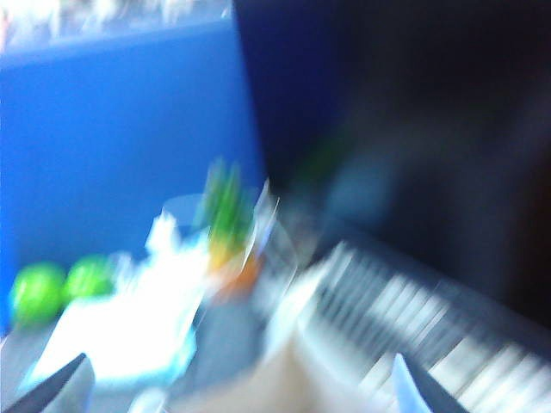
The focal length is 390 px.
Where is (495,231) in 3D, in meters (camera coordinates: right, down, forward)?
(0.181, 0.022, 0.332)

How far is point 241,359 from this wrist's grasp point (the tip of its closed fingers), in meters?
0.530

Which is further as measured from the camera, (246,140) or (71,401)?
(246,140)

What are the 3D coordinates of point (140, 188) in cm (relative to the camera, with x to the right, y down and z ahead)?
(-26.2, -3.2, 73.6)

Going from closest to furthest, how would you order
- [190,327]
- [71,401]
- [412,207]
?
[71,401]
[412,207]
[190,327]

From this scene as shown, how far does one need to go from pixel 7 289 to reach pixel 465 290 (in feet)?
2.377

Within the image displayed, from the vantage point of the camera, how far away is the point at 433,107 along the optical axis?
333 mm

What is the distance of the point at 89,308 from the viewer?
2.205 ft

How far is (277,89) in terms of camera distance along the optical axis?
505mm

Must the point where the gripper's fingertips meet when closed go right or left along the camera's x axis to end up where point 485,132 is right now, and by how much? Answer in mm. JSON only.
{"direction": "right", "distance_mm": 168}

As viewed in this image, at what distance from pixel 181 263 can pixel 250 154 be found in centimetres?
26.5

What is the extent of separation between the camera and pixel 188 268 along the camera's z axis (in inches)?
30.82

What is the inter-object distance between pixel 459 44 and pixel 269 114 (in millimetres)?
289

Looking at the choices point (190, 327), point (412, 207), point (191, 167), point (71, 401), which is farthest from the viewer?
point (191, 167)

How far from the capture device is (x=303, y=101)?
47.1 cm

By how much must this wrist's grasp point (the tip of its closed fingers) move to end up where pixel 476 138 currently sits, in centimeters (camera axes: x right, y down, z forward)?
(16.5, -9.0, 21.8)

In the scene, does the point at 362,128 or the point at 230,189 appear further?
the point at 230,189

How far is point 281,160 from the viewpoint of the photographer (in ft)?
1.847

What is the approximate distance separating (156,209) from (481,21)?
2.093ft

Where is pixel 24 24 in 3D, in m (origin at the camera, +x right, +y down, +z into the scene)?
(-0.477, -0.337, 0.728)

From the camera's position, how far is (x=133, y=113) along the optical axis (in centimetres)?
68.3

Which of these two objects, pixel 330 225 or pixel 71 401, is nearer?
pixel 71 401

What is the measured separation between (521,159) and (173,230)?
0.643 metres

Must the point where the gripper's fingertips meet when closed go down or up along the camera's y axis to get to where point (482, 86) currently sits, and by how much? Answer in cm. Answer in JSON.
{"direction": "up", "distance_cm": 12.5}

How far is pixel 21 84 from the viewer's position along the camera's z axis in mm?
597

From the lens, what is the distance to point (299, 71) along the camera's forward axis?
0.457 metres

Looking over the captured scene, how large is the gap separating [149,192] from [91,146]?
129 mm
